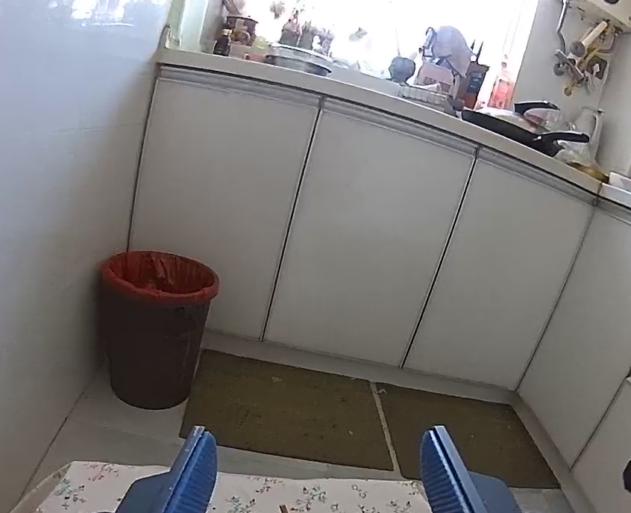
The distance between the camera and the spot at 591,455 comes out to 35.4 inches.
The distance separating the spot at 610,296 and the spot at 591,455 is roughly 15.9 inches.
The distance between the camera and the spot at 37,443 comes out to 27.5 inches.
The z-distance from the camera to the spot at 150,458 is 32.3 inches.
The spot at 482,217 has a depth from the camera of 44.9 inches.
